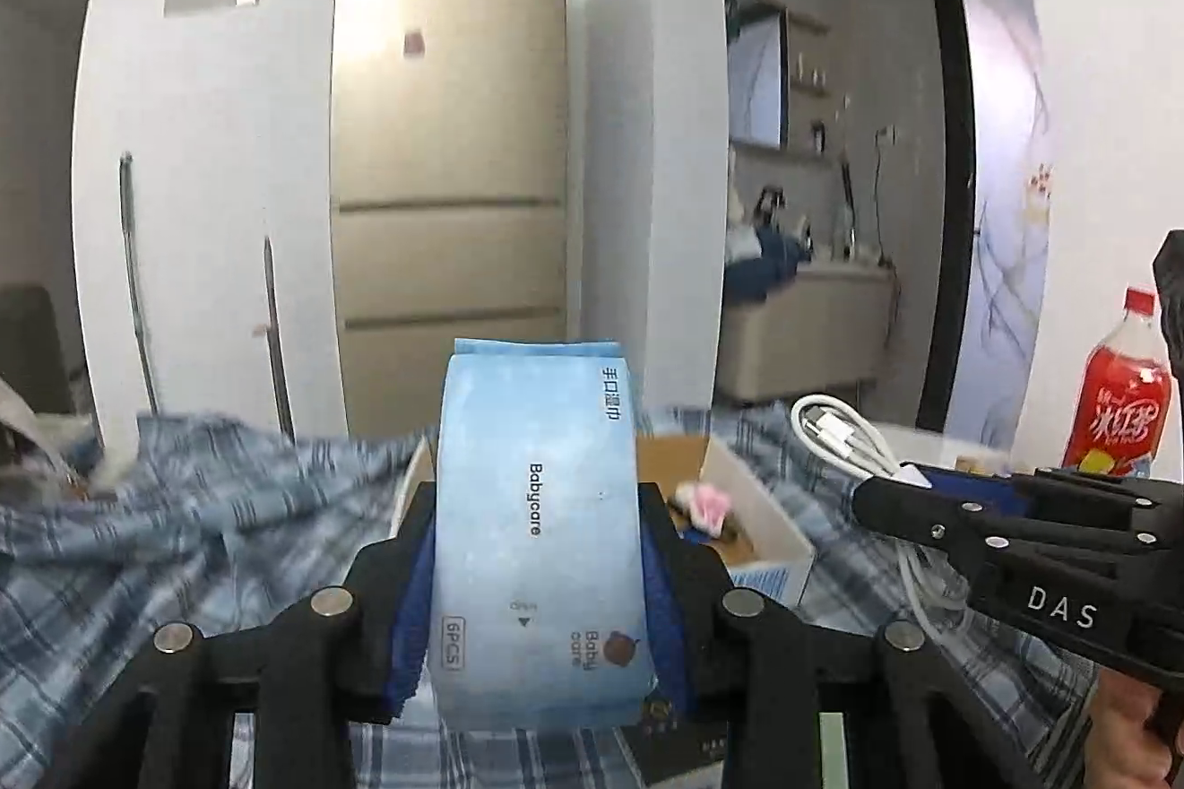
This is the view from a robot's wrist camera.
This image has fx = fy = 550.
Query: please estimate depth for the light blue Babycare wipes pack
(Unit: centimetres) Tell me briefly.
Result: Depth: 10.7 cm.
Query: How wide must the gripper open to fit around the light blue Babycare wipes pack, in centimetres? Tell me briefly.
Result: Probably around 4.1 cm.
